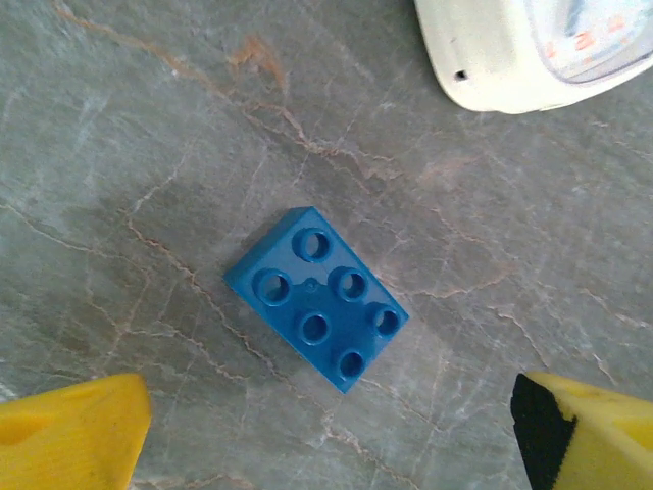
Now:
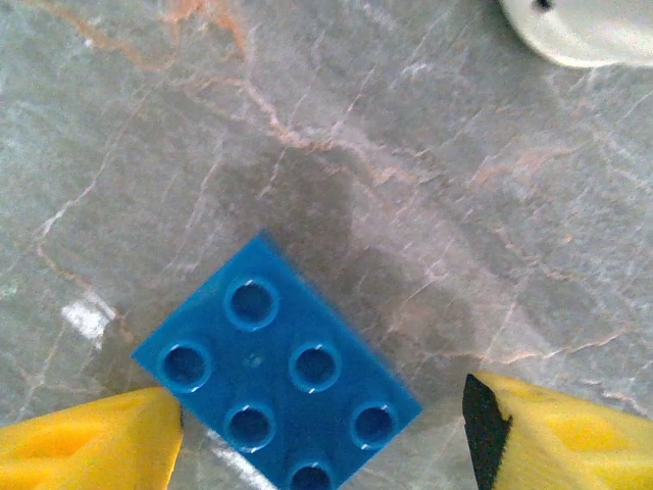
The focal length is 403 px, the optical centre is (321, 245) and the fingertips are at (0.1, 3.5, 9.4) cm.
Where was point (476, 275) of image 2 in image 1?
[424, 239]
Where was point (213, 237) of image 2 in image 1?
[260, 214]
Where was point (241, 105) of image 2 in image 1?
[279, 123]
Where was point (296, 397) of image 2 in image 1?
[339, 309]
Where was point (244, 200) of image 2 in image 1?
[281, 188]
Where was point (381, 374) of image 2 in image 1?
[387, 293]
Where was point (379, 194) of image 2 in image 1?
[366, 185]
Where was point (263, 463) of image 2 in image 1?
[319, 357]
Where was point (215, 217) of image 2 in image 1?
[262, 200]
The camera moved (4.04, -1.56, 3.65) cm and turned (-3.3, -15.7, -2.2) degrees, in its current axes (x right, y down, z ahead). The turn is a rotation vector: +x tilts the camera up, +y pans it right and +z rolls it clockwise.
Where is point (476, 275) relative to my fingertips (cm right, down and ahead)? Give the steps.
Match in image 1: (424, 239)
Lens distortion: small
Without the rotation = (424, 239) rotated by (3.3, 15.7, 2.2) degrees = (555, 220)
Shift in x = 555 - 476 = 79 px
Pixels from centre = 555 - 321 = 234 px
Depth = (focal length * move right - pixels from centre * move ahead) / shift = (403 * 4.04 - 234 * 3.65) / 79 = (1628.12 - 854.1) / 79 = 774.02 / 79 = 9.8 cm
Right of the camera = (x - centre x) * depth / focal length = (476 - 321) * 9.8 / 403 = 3.8 cm
Down from the camera = (y - centre y) * depth / focal length = (275 - 245) * 9.8 / 403 = 0.7 cm
From the fingertips = (right, down, depth) - fingertips = (3.8, 0.7, 9.8) - (0.1, 3.5, 9.4) = (3.7, -2.8, 0.4) cm
Between the fingers? no
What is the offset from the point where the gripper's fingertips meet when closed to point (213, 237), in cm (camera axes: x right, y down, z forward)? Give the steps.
Match in image 1: (260, 214)
Lens distortion: small
Without the rotation = (260, 214) rotated by (3.3, 15.7, 2.2) degrees = (373, 190)
Shift in x = 373 - 213 = 160 px
Pixels from centre = 373 - 321 = 52 px
Depth = (focal length * move right - pixels from centre * move ahead) / shift = (403 * 4.04 - 52 * 3.65) / 160 = (1628.12 - 189.8) / 160 = 1438.32 / 160 = 9.0 cm
Right of the camera = (x - centre x) * depth / focal length = (213 - 321) * 9.0 / 403 = -2.4 cm
Down from the camera = (y - centre y) * depth / focal length = (237 - 245) * 9.0 / 403 = -0.2 cm
From the fingertips = (right, down, depth) - fingertips = (-2.4, -0.2, 9.0) - (0.1, 3.5, 9.4) = (-2.5, -3.7, -0.4) cm
Between the fingers? no
